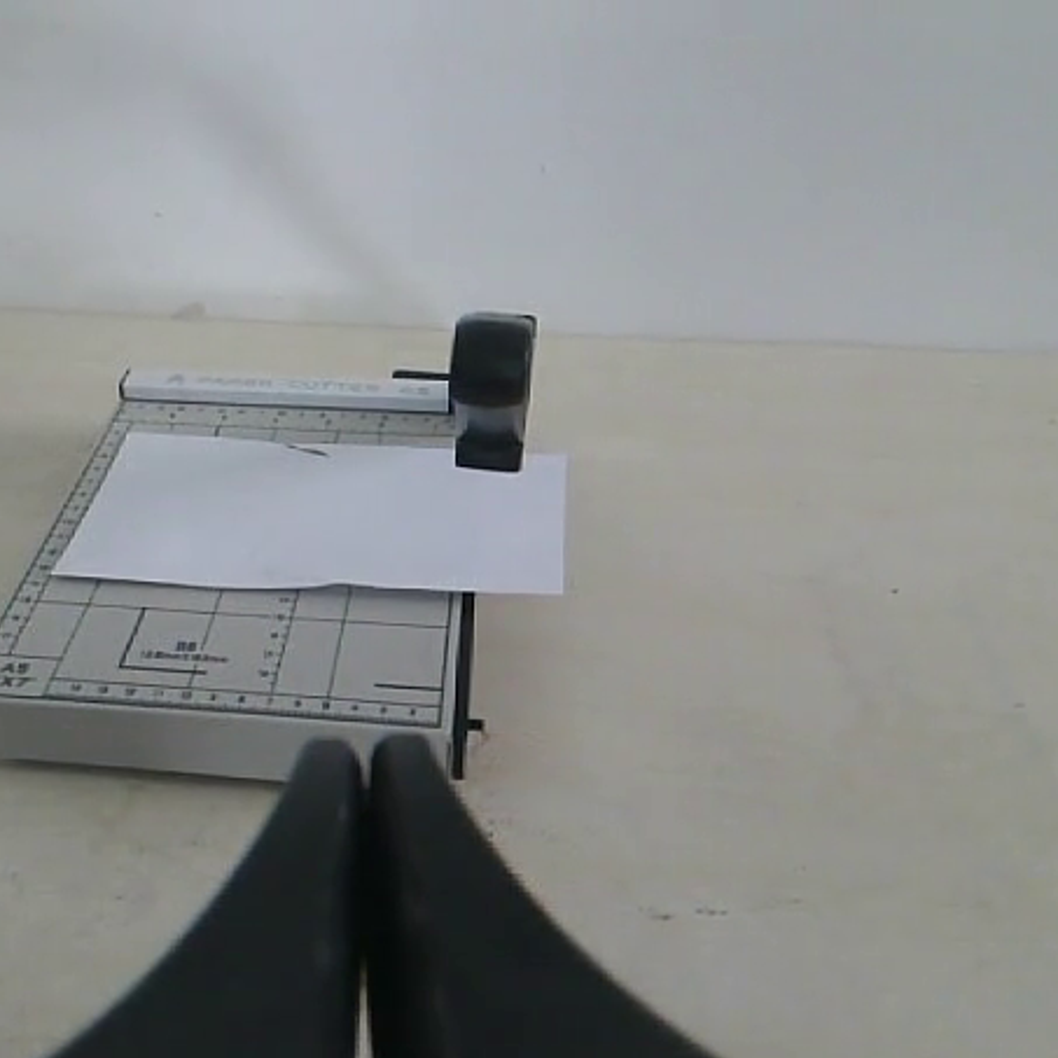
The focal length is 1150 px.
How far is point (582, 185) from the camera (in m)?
0.628
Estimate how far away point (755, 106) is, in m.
0.589
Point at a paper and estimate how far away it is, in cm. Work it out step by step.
Location: (211, 512)
Opposite edges: (92, 505), (564, 528)
Span in the image = √((564 − 92)² + (528 − 505)²) = 473 px
Physical span ≈ 20.0 cm
Distance from the camera = focal length × physical span / span in the image = 1150 × 20.0 / 473 = 48.6 cm
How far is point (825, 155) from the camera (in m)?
0.599
